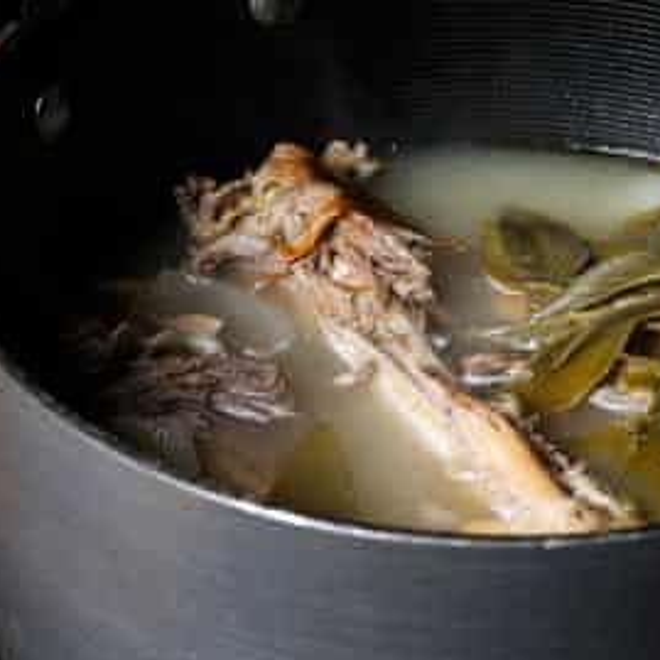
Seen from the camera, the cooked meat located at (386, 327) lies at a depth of 70 cm.
